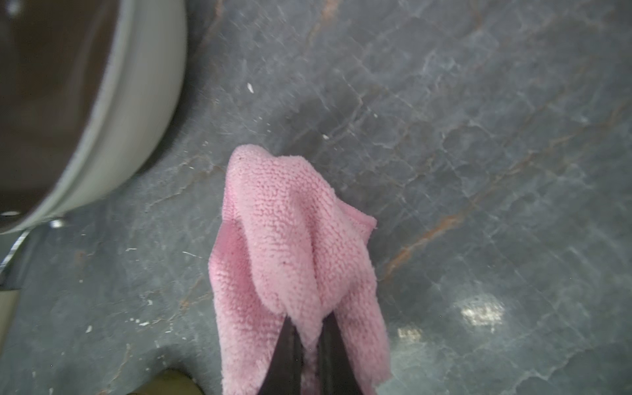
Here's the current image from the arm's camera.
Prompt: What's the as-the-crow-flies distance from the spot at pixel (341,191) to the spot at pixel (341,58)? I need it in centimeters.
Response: Around 9.3 cm

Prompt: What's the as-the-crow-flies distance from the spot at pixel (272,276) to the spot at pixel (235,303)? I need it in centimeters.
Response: Around 2.6 cm

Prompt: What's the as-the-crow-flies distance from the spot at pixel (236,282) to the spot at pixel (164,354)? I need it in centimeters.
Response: Around 19.8 cm

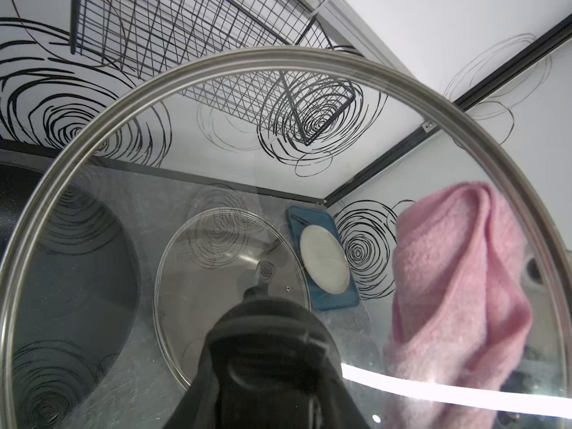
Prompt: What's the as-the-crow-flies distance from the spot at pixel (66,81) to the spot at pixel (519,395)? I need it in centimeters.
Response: Around 61.2 cm

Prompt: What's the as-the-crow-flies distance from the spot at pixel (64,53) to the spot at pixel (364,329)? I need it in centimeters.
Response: Around 87.7 cm

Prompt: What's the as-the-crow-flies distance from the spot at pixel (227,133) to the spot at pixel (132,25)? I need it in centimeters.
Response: Around 24.1 cm

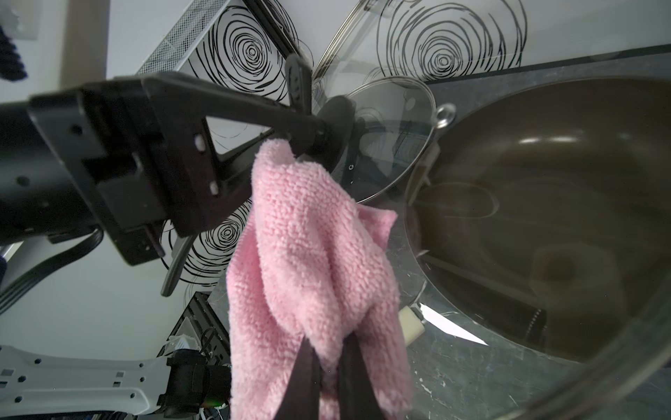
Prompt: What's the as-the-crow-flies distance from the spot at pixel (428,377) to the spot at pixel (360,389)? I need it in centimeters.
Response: Around 32.0 cm

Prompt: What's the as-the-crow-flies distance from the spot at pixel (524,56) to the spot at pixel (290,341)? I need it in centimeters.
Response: Around 62.8 cm

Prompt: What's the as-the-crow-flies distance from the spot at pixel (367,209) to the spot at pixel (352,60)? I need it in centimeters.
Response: Around 69.3 cm

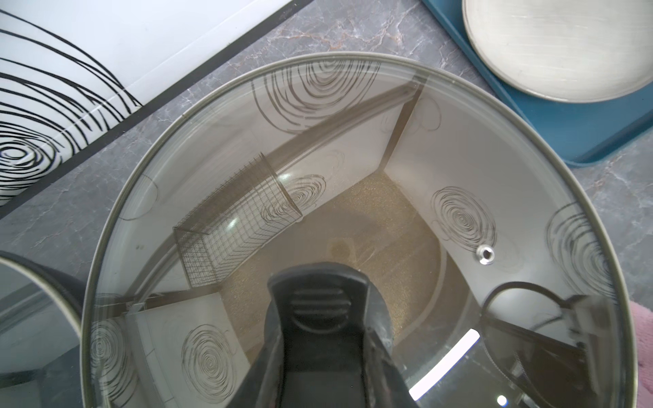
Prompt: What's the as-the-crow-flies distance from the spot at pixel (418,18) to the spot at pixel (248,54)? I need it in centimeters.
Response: Around 21.1 cm

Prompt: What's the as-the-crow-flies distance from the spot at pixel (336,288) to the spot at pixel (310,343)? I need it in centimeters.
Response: Around 2.0 cm

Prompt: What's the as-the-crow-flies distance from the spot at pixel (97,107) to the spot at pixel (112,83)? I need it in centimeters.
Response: Around 3.8 cm

